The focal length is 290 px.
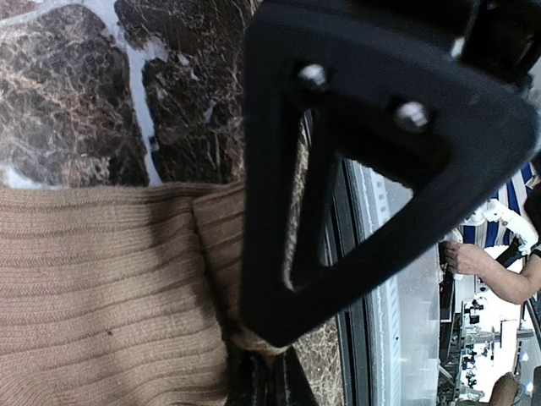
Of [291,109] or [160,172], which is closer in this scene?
[291,109]

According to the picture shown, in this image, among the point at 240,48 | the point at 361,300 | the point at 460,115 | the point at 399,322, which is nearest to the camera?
the point at 460,115

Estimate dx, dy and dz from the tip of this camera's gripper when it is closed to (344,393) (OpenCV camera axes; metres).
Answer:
(0.051, 0.070, 0.065)

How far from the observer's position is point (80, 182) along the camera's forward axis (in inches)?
2.55

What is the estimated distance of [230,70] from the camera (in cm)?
11.5

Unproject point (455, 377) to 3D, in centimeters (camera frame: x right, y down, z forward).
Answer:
(203.7, 184.1, 223.0)

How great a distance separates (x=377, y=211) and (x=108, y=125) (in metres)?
0.209

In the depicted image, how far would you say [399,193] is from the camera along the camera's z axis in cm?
29.6

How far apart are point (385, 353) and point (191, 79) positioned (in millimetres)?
243

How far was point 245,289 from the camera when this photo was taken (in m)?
0.072

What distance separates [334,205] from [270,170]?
11.8cm

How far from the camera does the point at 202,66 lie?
0.103 meters

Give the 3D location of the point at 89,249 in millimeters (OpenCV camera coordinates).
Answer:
(-42, 11, 61)

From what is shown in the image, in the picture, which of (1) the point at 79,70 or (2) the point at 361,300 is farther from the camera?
(2) the point at 361,300

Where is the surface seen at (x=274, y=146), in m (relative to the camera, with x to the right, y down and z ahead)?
(0.002, -0.012, 0.061)

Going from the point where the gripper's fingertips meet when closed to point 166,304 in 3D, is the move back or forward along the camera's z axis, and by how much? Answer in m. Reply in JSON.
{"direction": "back", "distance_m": 0.020}

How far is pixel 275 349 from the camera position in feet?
0.266

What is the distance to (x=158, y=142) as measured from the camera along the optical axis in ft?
0.278

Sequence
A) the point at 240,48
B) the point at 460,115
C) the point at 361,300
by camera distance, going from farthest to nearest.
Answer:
the point at 361,300
the point at 240,48
the point at 460,115

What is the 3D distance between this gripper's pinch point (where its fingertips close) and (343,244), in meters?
0.099

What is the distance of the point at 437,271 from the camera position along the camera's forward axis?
1.742 feet

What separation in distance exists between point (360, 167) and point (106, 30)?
179 mm

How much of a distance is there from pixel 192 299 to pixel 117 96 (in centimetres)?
6.4

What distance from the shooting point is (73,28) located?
0.206 feet

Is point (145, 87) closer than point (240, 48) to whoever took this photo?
Yes

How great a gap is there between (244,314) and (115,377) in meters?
0.038

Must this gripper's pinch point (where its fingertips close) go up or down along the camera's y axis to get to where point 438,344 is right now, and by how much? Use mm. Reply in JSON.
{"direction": "down", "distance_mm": 277}
